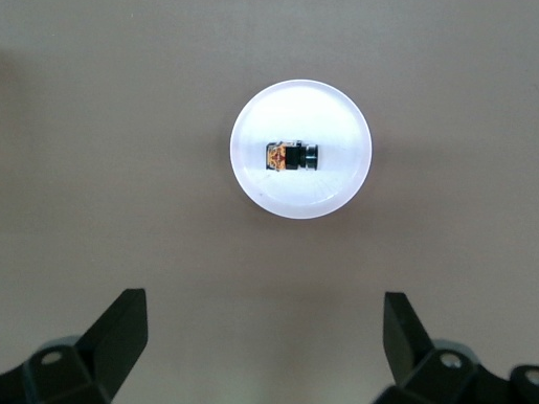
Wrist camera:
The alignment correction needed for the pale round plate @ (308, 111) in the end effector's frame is 31 mm to the right and 73 mm up.
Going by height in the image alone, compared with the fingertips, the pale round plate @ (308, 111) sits higher.
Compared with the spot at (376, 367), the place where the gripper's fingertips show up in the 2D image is higher.
